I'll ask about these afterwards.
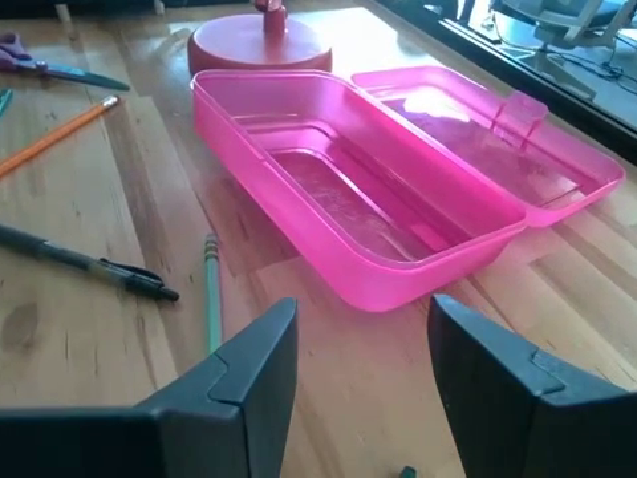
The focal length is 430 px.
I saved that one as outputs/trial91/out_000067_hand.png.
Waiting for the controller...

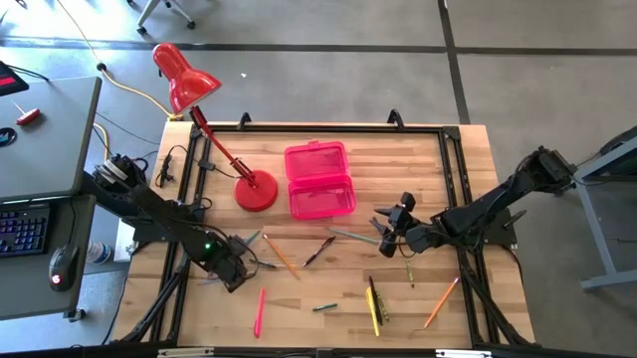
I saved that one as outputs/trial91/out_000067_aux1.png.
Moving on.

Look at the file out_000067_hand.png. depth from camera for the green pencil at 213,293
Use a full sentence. The range from the camera to the green pencil at 213,293 is 23.4 cm.
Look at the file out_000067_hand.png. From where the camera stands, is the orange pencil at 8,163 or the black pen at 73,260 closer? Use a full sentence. Of the orange pencil at 8,163 and the black pen at 73,260, the one in front from the camera's view is the black pen.
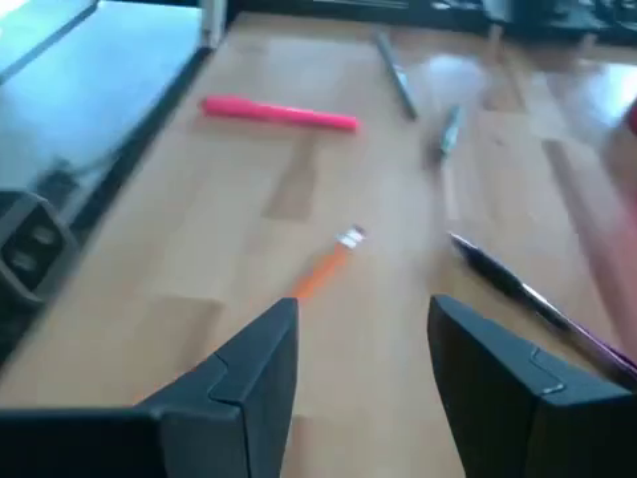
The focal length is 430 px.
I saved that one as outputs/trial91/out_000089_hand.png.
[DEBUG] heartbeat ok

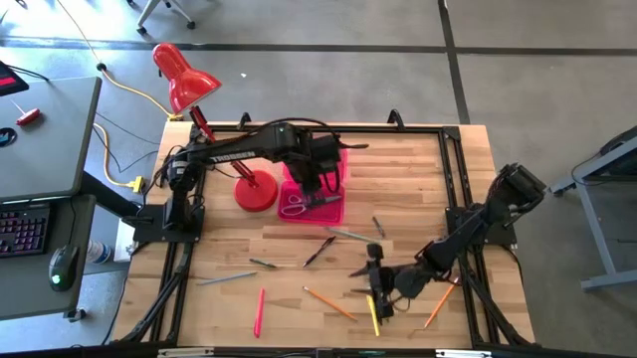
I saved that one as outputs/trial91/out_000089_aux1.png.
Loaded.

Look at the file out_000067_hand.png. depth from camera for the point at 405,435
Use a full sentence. The camera depth at the point at 405,435 is 19.1 cm.
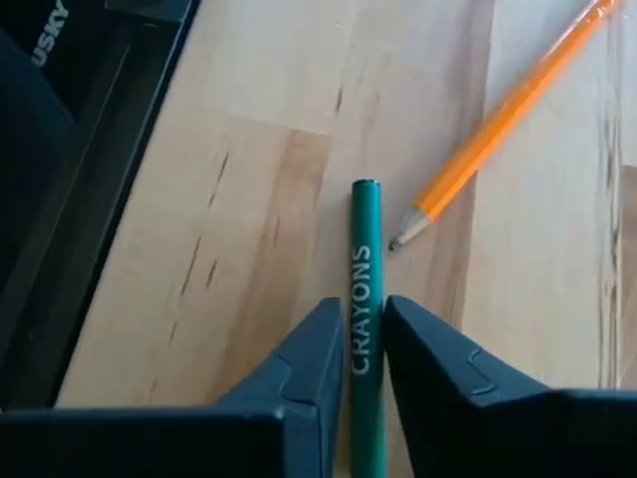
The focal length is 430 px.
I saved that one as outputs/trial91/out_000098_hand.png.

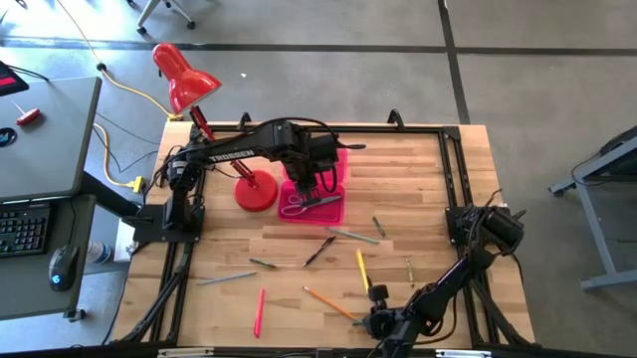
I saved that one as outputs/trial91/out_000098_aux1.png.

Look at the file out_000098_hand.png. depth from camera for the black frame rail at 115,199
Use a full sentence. The range from the camera to the black frame rail at 115,199 is 9.7 cm.
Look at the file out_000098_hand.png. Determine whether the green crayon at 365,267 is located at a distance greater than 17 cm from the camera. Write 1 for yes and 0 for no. 0
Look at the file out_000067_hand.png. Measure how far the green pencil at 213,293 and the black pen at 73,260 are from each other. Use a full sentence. Measured point to point, the green pencil at 213,293 and the black pen at 73,260 are 8.1 cm apart.
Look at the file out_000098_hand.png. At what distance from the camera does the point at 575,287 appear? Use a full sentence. Seen from the camera, the point at 575,287 lies at a depth of 9.9 cm.
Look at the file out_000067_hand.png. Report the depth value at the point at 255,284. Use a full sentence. The camera depth at the point at 255,284 is 24.5 cm.
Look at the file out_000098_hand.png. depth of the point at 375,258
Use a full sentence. Seen from the camera, the point at 375,258 lies at a depth of 8.9 cm.
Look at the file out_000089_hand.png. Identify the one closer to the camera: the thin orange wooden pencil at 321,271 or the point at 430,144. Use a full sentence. Between the thin orange wooden pencil at 321,271 and the point at 430,144, the one that comes first in depth is the thin orange wooden pencil at 321,271.
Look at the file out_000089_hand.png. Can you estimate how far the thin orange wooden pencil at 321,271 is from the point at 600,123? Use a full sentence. distance from the point at 600,123 to the thin orange wooden pencil at 321,271 is roughly 30.5 cm
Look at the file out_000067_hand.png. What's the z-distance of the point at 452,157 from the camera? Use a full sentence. In camera coordinates, the point at 452,157 has a depth of 29.7 cm.
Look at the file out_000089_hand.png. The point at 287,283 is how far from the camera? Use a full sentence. The distance from the camera to the point at 287,283 comes out to 24.6 cm.
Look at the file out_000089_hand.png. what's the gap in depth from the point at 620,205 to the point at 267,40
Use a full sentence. The additional distance from the camera to the point at 267,40, beyond the point at 620,205, is 15.8 cm.
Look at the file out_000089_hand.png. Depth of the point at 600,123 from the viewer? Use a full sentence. The point at 600,123 appears at a camera distance of 37.9 cm.
